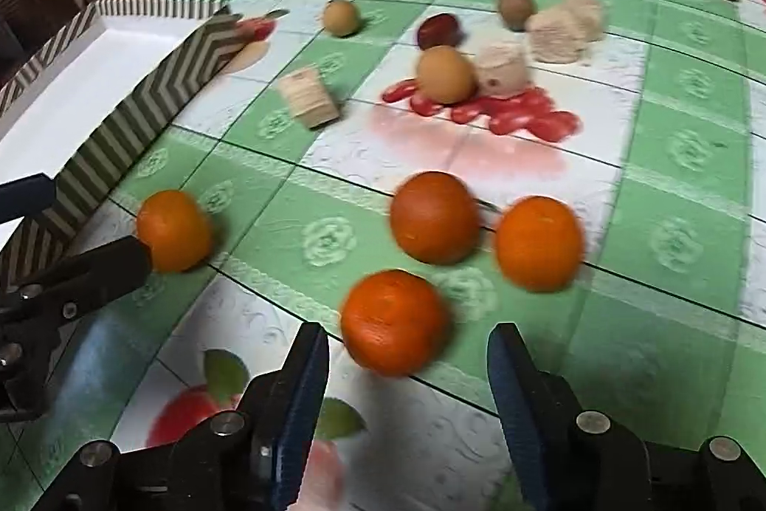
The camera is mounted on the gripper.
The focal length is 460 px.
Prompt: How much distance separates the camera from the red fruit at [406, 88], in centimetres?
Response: 22.2

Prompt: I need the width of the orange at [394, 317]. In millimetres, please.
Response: 32

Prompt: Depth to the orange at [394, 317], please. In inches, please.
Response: 5.0

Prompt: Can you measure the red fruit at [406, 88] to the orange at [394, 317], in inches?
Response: 5.3

